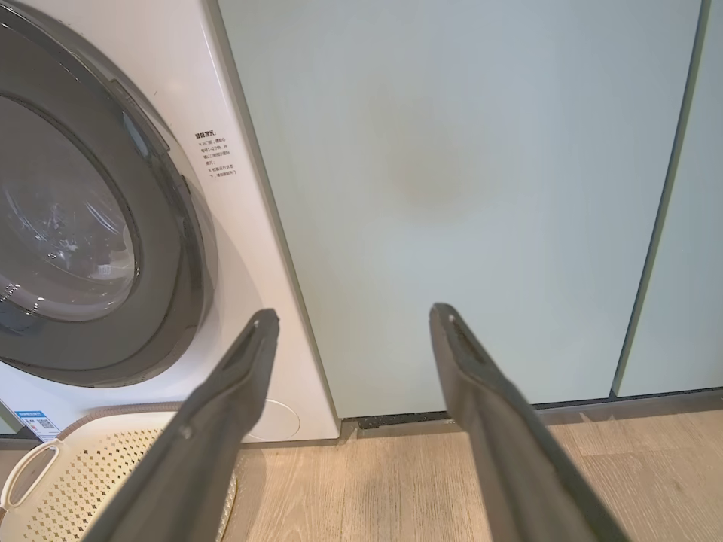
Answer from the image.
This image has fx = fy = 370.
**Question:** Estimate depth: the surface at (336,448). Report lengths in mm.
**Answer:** 620

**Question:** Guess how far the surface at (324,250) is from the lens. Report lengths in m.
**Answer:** 0.418

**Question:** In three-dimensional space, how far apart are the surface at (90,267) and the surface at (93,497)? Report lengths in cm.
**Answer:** 40.5

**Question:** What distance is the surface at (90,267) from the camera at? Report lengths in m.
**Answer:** 0.460

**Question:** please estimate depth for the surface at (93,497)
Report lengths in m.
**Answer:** 0.573

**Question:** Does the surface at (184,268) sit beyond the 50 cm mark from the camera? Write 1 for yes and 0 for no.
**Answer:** 0

